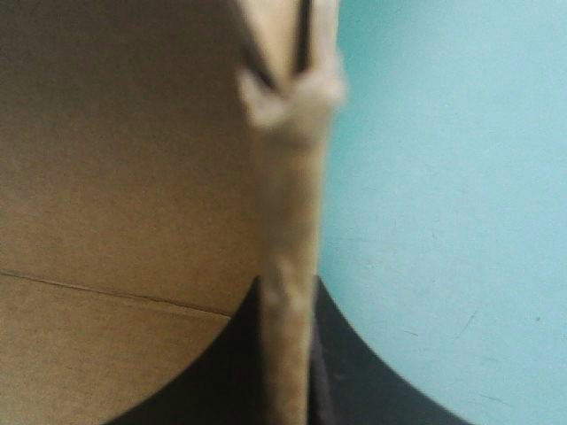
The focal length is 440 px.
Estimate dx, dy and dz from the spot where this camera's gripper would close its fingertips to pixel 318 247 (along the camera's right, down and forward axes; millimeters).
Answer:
(23, 5, 173)

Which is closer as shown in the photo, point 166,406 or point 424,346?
point 166,406

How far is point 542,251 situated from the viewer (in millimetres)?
281

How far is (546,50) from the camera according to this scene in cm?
33.1

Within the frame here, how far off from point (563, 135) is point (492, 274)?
0.114 meters

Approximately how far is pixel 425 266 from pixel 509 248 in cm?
5.4

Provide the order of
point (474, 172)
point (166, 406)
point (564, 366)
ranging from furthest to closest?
point (474, 172) > point (564, 366) > point (166, 406)

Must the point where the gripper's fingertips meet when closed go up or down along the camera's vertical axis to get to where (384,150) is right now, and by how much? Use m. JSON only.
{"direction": "up", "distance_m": 0.062}

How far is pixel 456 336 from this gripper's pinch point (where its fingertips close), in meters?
0.189

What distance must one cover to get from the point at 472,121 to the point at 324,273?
0.503 ft

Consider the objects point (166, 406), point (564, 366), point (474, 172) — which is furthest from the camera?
point (474, 172)

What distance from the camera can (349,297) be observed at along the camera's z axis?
0.932ft

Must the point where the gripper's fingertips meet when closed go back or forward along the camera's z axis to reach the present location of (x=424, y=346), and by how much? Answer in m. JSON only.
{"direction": "forward", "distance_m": 0.147}

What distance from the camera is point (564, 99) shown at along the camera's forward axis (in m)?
0.316

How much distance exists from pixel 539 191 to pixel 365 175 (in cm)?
11.4

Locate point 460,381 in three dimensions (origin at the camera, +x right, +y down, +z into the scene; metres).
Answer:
(0.105, 0.112, 0.261)

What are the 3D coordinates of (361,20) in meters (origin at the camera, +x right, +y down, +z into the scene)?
(0.064, -0.140, 0.359)

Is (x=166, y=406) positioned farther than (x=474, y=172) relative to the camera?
No

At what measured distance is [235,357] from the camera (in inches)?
3.12

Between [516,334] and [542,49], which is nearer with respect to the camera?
[516,334]

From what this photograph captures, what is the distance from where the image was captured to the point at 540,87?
1.053ft

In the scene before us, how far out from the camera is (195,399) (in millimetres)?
65

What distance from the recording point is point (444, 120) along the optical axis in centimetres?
32.0

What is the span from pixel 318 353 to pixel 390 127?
26.3cm

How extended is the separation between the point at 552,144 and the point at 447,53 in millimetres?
101

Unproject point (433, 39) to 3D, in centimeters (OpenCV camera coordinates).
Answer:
(11.8, -11.9, 34.5)

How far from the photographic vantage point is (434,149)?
313mm
